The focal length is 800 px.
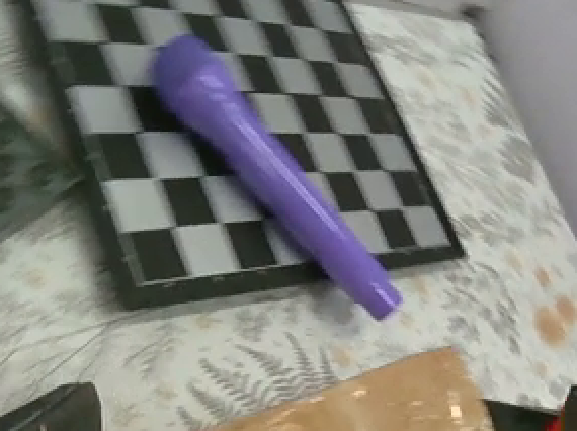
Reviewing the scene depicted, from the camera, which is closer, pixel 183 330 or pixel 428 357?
pixel 428 357

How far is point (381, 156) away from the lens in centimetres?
66.4

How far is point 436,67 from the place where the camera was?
0.824 meters

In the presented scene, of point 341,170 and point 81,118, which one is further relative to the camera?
point 341,170

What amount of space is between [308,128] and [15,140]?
230mm

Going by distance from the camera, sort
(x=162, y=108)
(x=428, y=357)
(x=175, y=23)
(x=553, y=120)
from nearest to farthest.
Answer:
1. (x=428, y=357)
2. (x=162, y=108)
3. (x=175, y=23)
4. (x=553, y=120)

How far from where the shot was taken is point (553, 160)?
87.1 cm

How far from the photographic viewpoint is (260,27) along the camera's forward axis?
666 millimetres

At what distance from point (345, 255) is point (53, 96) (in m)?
0.212

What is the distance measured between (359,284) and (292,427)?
30.8 cm

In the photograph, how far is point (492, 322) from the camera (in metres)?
0.670

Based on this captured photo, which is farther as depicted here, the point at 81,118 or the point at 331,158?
the point at 331,158

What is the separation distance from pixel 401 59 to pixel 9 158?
0.439 meters

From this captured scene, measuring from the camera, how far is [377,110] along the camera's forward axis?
696 millimetres

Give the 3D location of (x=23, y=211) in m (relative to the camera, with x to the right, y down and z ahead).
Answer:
(-0.149, -0.001, 0.462)

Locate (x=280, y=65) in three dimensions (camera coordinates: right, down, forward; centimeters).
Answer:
(-0.5, -11.8, 65.4)

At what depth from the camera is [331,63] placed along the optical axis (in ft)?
2.274

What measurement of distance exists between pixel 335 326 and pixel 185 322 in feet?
0.391

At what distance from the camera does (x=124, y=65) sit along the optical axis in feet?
1.842

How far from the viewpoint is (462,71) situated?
84.9 centimetres

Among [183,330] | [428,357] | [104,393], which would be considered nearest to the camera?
[428,357]

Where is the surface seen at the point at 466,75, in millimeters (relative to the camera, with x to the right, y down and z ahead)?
(189, -146, 852)

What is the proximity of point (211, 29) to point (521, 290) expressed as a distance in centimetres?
35.3
